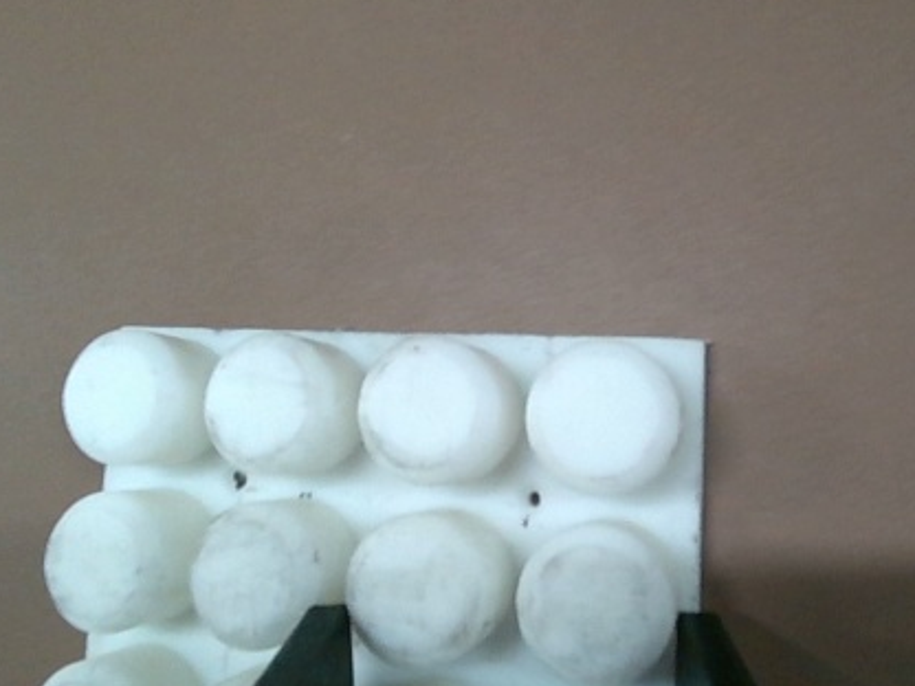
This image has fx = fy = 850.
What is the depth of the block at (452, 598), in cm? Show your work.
Physical size ≈ 12.4 cm
Endpoints: (48, 588), (699, 605)
Size in pixels = √((699 - 48)² + (605 - 588)²) = 651 px
Distance from the camera = focal length × physical size / size in pixels = 850 × 12.4 / 651 = 16.2 cm
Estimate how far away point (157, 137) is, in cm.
19.8
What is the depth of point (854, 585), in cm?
15.3
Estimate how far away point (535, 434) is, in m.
0.154
